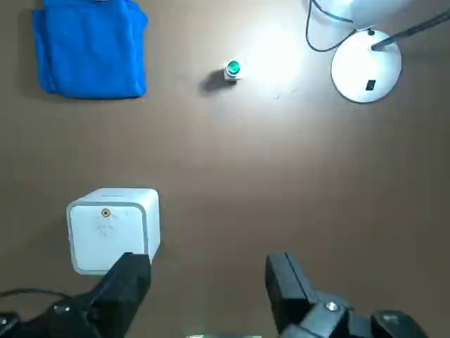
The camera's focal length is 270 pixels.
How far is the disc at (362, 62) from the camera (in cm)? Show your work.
Actual span: about 13.8 cm
Opposite edges: (344, 42), (389, 92)
Apparent span = sqrt((389 - 344)^2 + (92 - 42)^2) = 67 px
Depth = focal length * actual span / apparent span = 270 * 13.8 / 67 = 55.6 cm
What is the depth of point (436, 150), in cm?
58.9
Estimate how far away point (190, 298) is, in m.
0.667
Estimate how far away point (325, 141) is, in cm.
58.7
